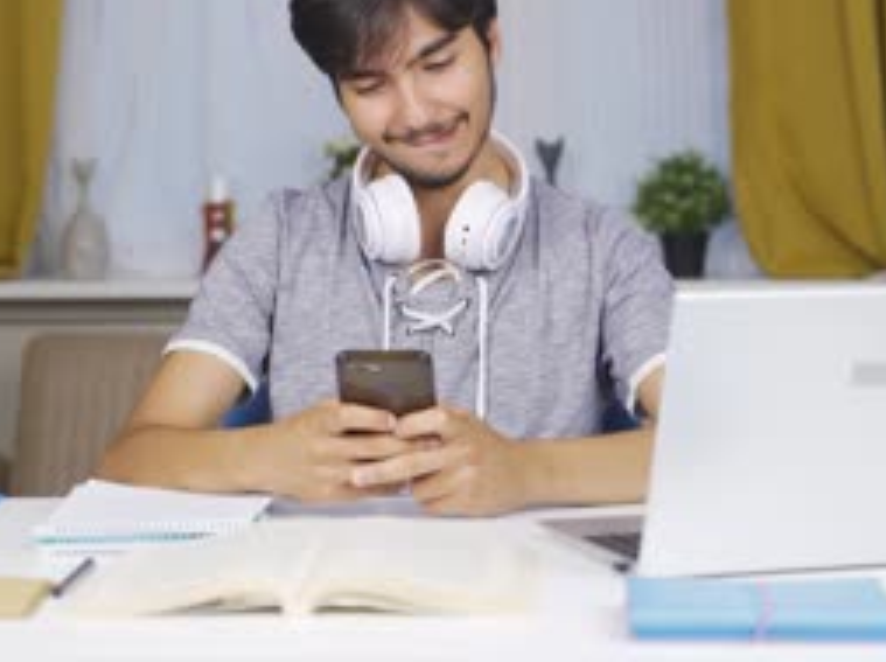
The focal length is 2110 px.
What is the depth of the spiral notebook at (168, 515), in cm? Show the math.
Endpoints: (47, 515), (264, 515)
Real size ≈ 19.3 cm
Size in pixels = 264 − 47 = 217 px
Depth = focal length × real size / size in pixels = 2110 × 19.3 / 217 = 187.7 cm
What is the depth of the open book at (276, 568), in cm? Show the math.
Endpoints: (101, 568), (538, 565)
Real size ≈ 33.1 cm
Size in pixels = √((538 − 101)² + (568 − 565)²) = 437 px
Depth = focal length × real size / size in pixels = 2110 × 33.1 / 437 = 159.8 cm
